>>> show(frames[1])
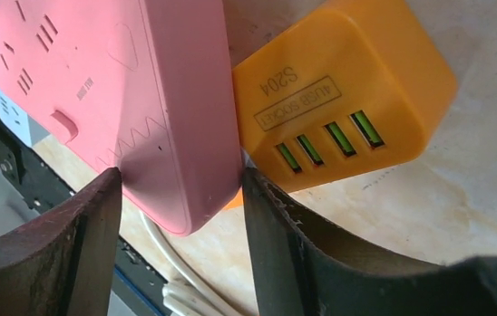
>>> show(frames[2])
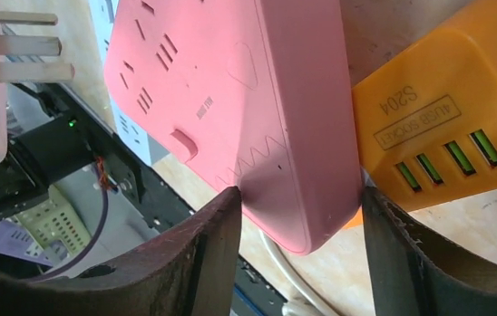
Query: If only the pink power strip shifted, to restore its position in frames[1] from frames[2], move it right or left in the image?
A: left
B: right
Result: A
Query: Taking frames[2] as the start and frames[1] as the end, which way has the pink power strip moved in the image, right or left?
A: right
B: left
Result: B
